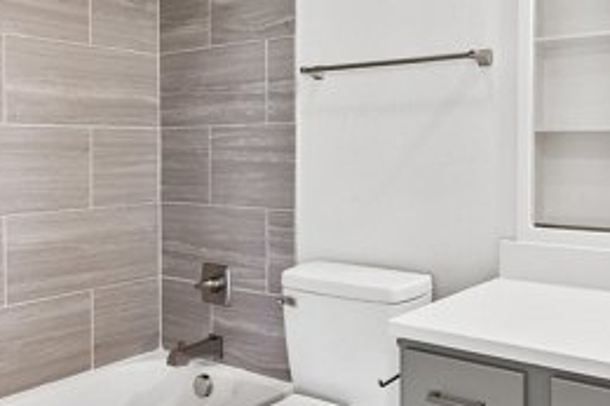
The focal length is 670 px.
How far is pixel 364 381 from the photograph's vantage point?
1889 millimetres

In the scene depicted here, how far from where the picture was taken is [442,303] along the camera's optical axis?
1.50m

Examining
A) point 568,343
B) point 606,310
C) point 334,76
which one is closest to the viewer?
point 568,343

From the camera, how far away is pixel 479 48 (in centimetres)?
182

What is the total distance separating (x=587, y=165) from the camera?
164 cm

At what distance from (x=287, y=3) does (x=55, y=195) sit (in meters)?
1.04

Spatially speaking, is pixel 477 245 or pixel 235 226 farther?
pixel 235 226

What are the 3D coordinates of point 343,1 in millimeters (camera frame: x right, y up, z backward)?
(129, 646, -2126)

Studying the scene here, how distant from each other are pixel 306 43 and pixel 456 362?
1.30 m

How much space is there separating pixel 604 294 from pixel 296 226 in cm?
106

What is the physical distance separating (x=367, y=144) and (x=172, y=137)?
0.94 meters

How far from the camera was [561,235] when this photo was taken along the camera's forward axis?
5.52 ft

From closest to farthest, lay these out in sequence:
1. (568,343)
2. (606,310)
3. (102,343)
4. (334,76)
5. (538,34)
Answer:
1. (568,343)
2. (606,310)
3. (538,34)
4. (334,76)
5. (102,343)

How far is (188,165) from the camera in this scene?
105 inches

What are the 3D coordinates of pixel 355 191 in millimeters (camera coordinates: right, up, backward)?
(168, 40, -2139)

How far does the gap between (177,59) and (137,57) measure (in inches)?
6.0

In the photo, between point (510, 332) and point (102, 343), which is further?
point (102, 343)

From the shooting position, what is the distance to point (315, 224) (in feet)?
7.38

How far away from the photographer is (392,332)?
135cm

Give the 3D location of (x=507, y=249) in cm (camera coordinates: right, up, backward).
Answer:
(55, -12, -176)

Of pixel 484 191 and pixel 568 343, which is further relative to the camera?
pixel 484 191

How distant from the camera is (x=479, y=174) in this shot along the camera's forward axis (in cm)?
185

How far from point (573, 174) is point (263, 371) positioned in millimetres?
1311
